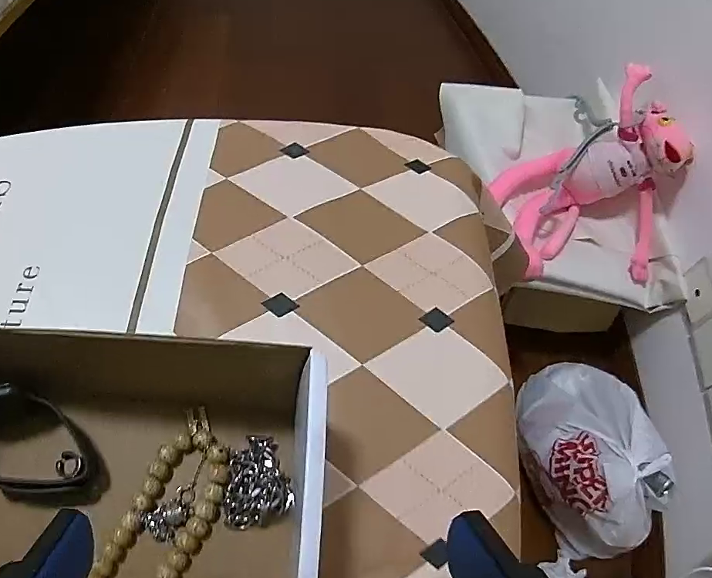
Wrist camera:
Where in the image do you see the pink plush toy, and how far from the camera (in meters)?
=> 605,185, 0.67 m
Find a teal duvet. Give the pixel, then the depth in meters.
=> There isn't a teal duvet in this view.
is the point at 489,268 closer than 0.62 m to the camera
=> Yep.
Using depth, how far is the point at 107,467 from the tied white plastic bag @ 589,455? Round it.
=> Around 0.54 m.
